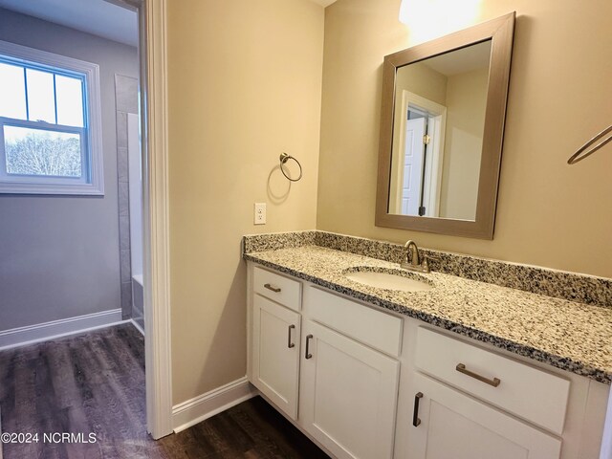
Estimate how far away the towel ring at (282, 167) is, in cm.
183.5
